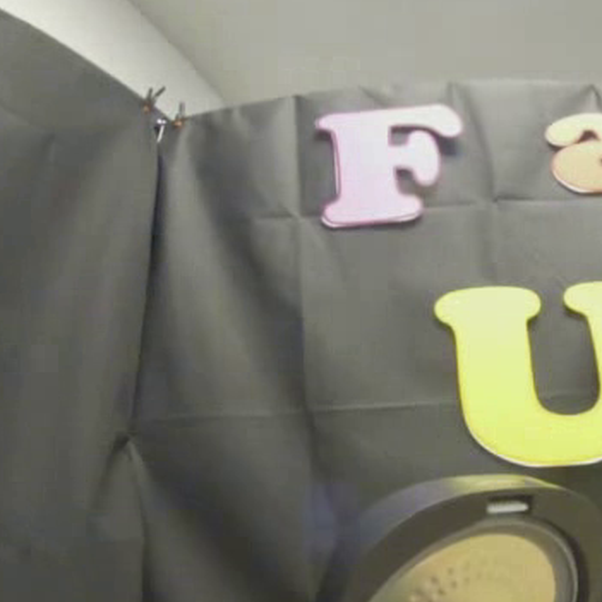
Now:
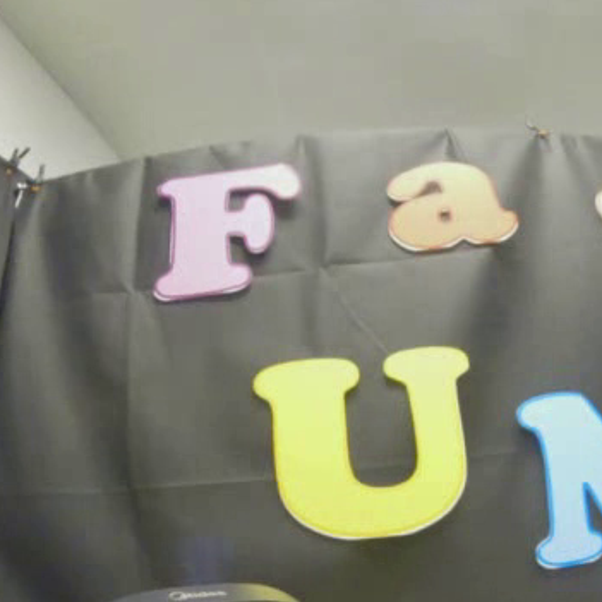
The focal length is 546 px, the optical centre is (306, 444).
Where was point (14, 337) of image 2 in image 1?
[173, 263]
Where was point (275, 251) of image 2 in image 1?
[443, 185]
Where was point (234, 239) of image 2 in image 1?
[401, 171]
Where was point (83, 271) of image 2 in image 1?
[243, 199]
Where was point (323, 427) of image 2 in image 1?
[507, 354]
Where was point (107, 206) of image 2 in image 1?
[260, 139]
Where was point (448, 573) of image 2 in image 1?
out of view
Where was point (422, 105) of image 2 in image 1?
[539, 60]
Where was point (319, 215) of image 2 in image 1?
[483, 154]
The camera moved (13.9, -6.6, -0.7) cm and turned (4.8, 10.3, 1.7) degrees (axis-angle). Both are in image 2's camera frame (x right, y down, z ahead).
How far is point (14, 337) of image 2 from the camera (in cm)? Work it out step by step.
Same point in image 1: (173, 263)
Lens distortion: too large to triangulate
Depth ≈ 97.8 cm
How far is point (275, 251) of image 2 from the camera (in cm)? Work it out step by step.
Same point in image 1: (443, 185)
Lens distortion: too large to triangulate
Depth ≈ 99.8 cm
